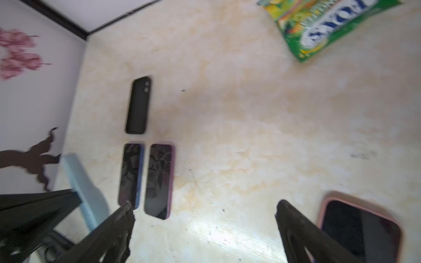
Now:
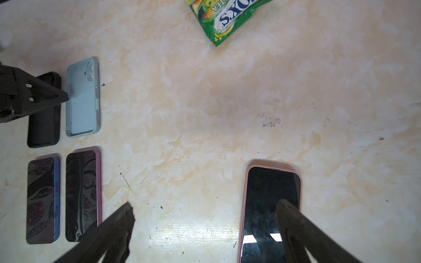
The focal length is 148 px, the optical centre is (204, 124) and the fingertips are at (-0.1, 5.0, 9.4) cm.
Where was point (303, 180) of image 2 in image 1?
[406, 234]
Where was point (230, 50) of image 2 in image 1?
[316, 67]
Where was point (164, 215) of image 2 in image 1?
[225, 218]
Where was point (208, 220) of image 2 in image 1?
[269, 237]
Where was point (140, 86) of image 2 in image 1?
[215, 95]
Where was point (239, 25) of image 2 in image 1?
[333, 40]
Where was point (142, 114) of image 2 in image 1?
[214, 120]
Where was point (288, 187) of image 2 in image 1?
[381, 235]
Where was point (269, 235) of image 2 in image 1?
out of view
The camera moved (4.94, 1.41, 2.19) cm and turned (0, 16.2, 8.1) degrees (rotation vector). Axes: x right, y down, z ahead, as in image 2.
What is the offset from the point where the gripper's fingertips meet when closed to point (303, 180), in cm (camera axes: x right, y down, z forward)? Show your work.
Same point in image 1: (406, 234)
Lens distortion: small, but non-square pixels can throw off triangulation
Estimated depth ≈ 21.0 cm
Right of the camera ≈ 14.2 cm
Down from the camera ≈ 7.5 cm
From the fingertips = (right, down, depth) − fingertips = (14.2, 7.5, 21.0) − (-0.1, 5.0, 9.4) = (14.3, 2.5, 11.6) cm
Between the fingers? no
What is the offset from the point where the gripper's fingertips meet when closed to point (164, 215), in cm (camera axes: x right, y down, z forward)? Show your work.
Same point in image 1: (225, 218)
Lens distortion: small
Without the rotation = (225, 218) rotated by (0, -16.2, -8.1) degrees = (196, 216)
Disparity in x = 196 − 164 = 32 px
Pixels from centre = 196 − 204 = -8 px
Depth = (focal length × move right − pixels from centre × move ahead) ÷ disparity = (148 × 4.94 − (-8) × 2.19) ÷ 32 = (731.12 − (-17.52)) ÷ 32 = 748.64 ÷ 32 = 23.4 cm
Right of the camera ≈ -6.3 cm
Down from the camera ≈ 13.4 cm
From the fingertips = (right, down, depth) − fingertips = (-6.3, 13.4, 23.4) − (-0.1, 5.0, 9.4) = (-6.2, 8.4, 14.0) cm
Between the fingers? no
